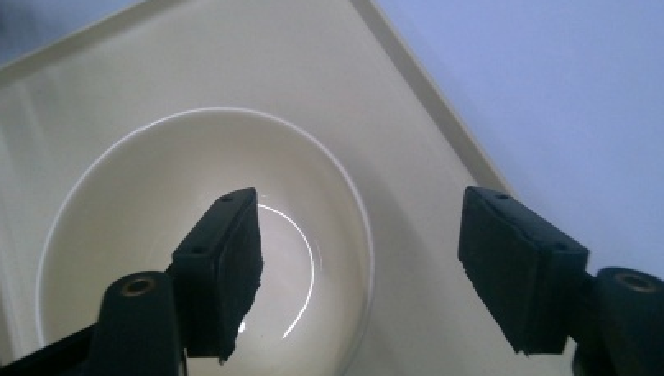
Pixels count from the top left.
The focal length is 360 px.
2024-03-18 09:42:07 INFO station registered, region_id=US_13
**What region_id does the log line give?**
US_13

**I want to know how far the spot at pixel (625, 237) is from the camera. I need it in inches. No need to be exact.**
7 inches

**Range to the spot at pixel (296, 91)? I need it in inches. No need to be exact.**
8 inches

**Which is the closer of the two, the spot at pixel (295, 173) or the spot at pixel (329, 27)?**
the spot at pixel (295, 173)

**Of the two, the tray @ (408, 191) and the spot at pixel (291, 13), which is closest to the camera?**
the tray @ (408, 191)

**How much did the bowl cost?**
Can't tell from the photo.

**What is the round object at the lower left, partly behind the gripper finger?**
It is a cream-coloured bowl.

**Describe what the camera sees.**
An empty, glossy cream-coloured bowl sits on a beige tray with a raised rim. The tray rests on a pale bluish surface, and two dark gripper fingers reach in from the bottom of the view.

